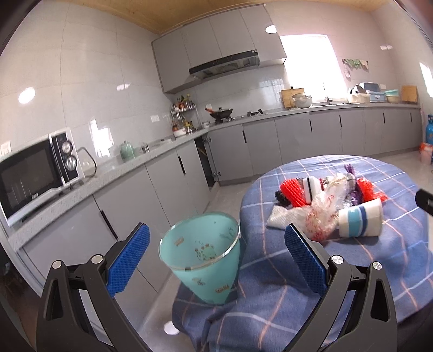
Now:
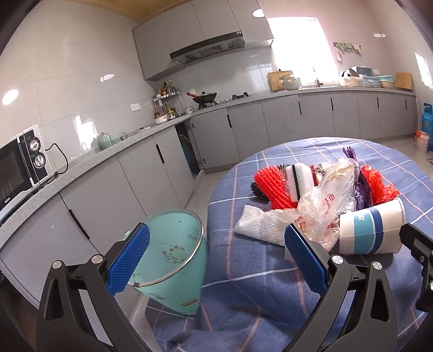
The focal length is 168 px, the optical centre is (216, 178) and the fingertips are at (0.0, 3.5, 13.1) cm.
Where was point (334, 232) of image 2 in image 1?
[334, 219]
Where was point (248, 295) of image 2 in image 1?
[277, 270]
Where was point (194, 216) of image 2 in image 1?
[230, 217]
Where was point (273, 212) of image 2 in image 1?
[294, 209]
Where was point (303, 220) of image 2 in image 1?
[315, 211]
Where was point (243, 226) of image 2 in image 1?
[273, 220]
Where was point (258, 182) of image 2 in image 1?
[283, 190]
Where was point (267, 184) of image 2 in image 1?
[290, 191]
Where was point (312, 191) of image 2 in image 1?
[320, 193]
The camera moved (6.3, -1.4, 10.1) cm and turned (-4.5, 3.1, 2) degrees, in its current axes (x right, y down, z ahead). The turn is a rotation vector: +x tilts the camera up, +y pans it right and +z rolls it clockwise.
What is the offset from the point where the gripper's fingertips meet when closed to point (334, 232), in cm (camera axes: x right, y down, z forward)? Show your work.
Same point in image 1: (334, 219)
Lens distortion: large, but it has little effect on this depth
Corrected for the turn = (334, 219) rotated by (4.5, -3.1, -2) degrees = (320, 200)
Shift in y = 200 − 232 = -32 px
Pixels from centre = 200 − 178 = 22 px
Depth = (focal length × move down − pixels from centre × move ahead) ÷ shift = (168 × (-1.4) − 22 × 10.1) ÷ (-32) = (-235.2 − 222.2) ÷ (-32) = -457.4 ÷ (-32) = 14.3 cm
Right of the camera ≈ 12.9 cm
Down from the camera ≈ 6.0 cm
From the fingertips = (right, down, depth) − fingertips = (12.9, 6.0, 14.3) − (0.0, 3.5, 13.1) = (12.9, 2.5, 1.2) cm
Would the fingertips close on that exact spot? no
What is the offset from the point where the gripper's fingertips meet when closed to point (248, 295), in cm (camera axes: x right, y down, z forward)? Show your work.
Same point in image 1: (277, 270)
Lens distortion: too large to triangulate
Depth ≈ 16.8 cm
Right of the camera ≈ 3.9 cm
Down from the camera ≈ 14.6 cm
From the fingertips = (right, down, depth) − fingertips = (3.9, 14.6, 16.8) − (0.0, 3.5, 13.1) = (3.9, 11.1, 3.7) cm
Would the fingertips close on that exact spot? no
